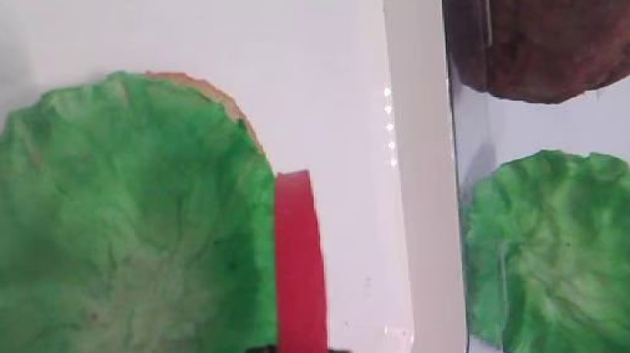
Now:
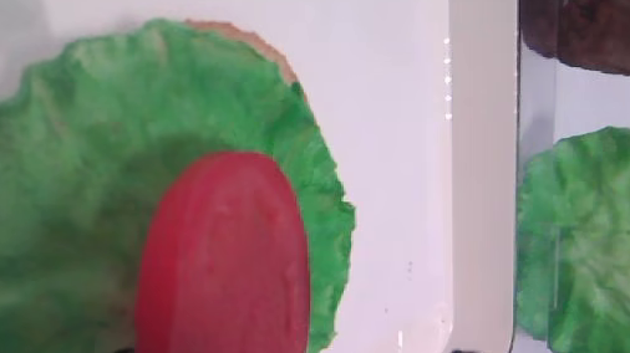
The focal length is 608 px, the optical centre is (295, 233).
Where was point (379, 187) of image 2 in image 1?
[332, 210]
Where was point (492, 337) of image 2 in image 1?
[449, 347]
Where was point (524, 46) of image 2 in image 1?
[459, 83]
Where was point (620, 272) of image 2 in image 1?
[565, 282]
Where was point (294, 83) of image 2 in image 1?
[240, 120]
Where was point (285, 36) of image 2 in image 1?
[237, 81]
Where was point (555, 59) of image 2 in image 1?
[487, 92]
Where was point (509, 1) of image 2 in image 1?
[438, 45]
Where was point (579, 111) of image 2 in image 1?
[524, 139]
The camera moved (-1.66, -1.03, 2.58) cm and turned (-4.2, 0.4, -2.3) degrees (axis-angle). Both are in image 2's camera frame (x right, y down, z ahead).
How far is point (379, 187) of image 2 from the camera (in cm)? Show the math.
Match in image 1: (332, 210)
Lens distortion: small
With the camera's turn undone = (332, 210) rotated by (4.2, -0.4, 2.3) degrees = (330, 167)
Shift in x = 330 − 379 = -49 px
Pixels from centre = 330 − 295 = 35 px
Depth = (focal length × move right − pixels from centre × move ahead) / shift = (608 × (-1.66) − 35 × 2.58) / (-49) = (-1009.28 − 90.3) / (-49) = -1099.58 / (-49) = 22.4 cm
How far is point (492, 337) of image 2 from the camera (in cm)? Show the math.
Match in image 1: (449, 347)
Lens distortion: small
With the camera's turn undone = (449, 347) rotated by (4.2, -0.4, 2.3) degrees = (439, 307)
Shift in x = 439 − 492 = -53 px
Pixels from centre = 439 − 295 = 144 px
Depth = (focal length × move right − pixels from centre × move ahead) / shift = (608 × (-1.66) − 144 × 2.58) / (-53) = (-1009.28 − 371.52) / (-53) = -1380.8 / (-53) = 26.1 cm
